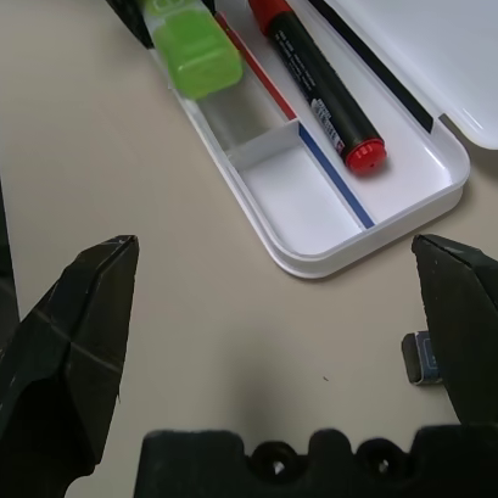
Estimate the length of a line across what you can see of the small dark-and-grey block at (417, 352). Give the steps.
Actual span ~ 1.7 cm
Edge pixels: (412, 333), (427, 385)
Apparent span = sqrt((427 - 412)**2 + (385 - 333)**2) = 54 px
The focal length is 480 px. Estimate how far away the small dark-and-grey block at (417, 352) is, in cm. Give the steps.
Distance = focal length * actual span / apparent span = 480 * 1.7 / 54 = 15.1 cm
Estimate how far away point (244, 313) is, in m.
0.185
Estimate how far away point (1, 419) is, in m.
0.069
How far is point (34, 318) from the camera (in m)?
0.086
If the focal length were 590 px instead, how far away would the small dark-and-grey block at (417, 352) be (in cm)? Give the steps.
Distance = focal length * actual span / apparent span = 590 * 1.7 / 54 = 18.6 cm
